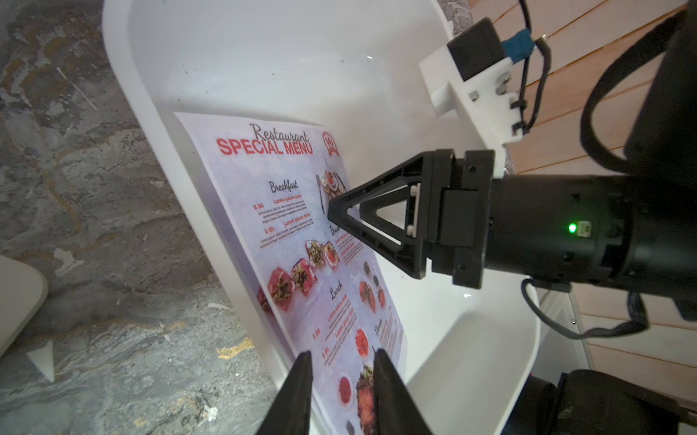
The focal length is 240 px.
In camera coordinates, the spot at column 422, row 300 has a depth of 26.1 cm.
In camera coordinates, the spot at column 126, row 41 has a depth of 9.8 cm.
In camera coordinates, the spot at column 118, row 240 has a depth of 14.6 cm.
